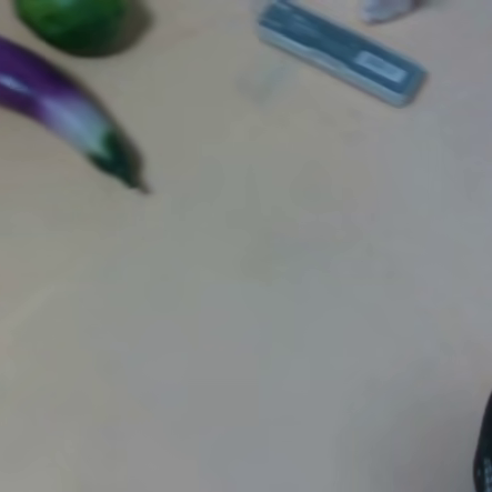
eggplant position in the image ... (33, 93)
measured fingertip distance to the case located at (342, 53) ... 0.418 metres
